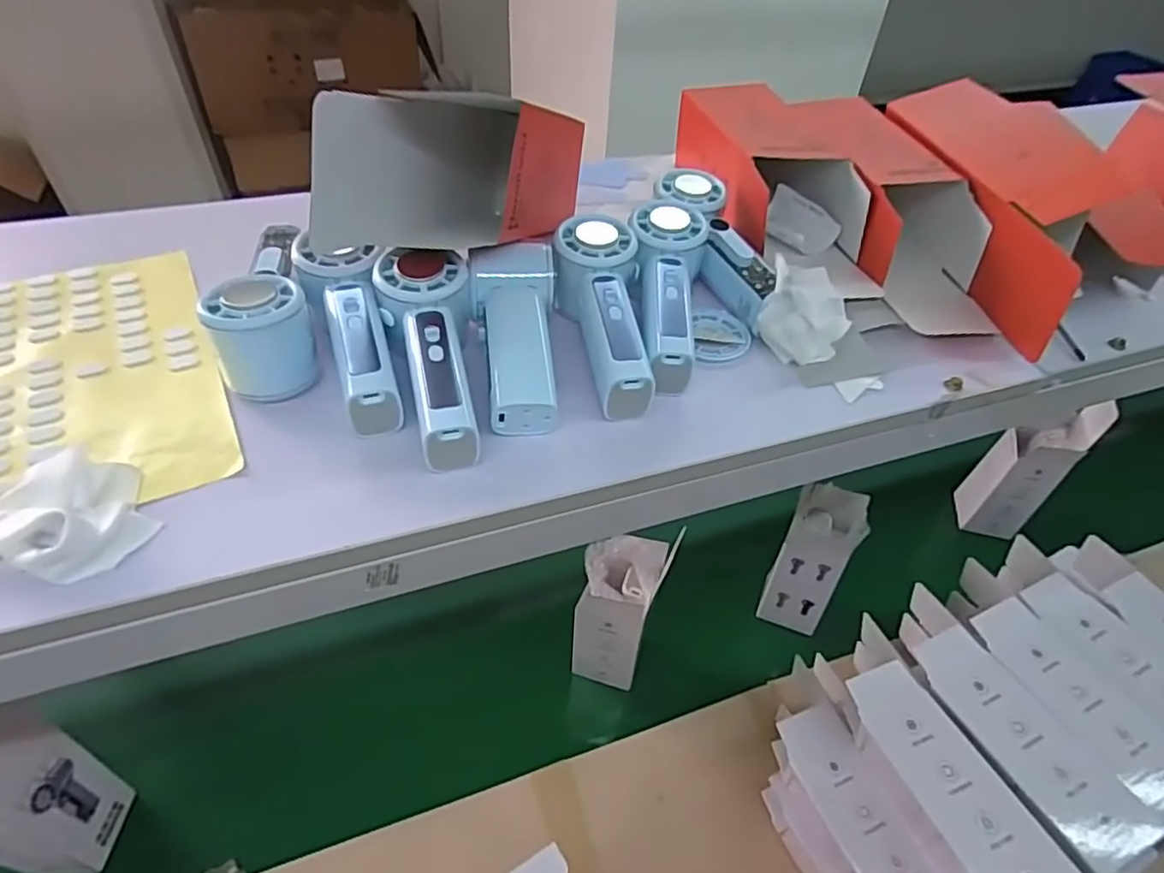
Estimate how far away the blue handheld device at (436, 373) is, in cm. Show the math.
Endpoints: (419, 250), (433, 470)
Physical span ≈ 13.6 cm
Span in pixels = √((433 - 419)² + (470 - 250)²) = 220 px
Focal length ≈ 650 px
Depth = focal length × physical span / span in pixels = 650 × 13.6 / 220 = 40.2 cm
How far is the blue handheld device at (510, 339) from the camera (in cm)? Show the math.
Endpoints: (510, 243), (521, 435)
Physical span ≈ 12.4 cm
Span in pixels = √((521 - 510)² + (435 - 243)²) = 192 px
Depth = focal length × physical span / span in pixels = 650 × 12.4 / 192 = 42.0 cm
